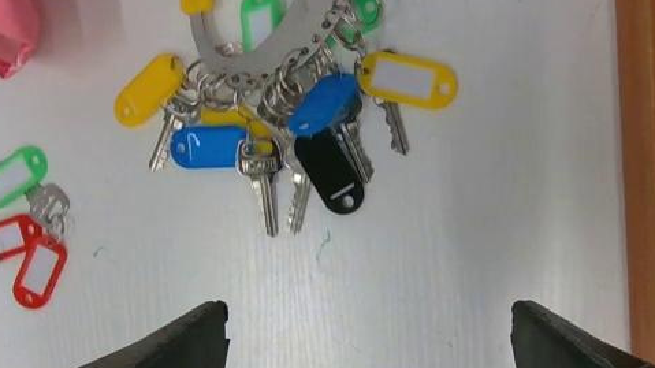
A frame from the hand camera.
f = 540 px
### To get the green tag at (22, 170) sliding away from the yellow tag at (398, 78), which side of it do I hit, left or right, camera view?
right

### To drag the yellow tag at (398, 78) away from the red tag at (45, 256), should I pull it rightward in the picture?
yes

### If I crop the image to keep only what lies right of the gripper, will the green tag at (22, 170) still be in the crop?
no

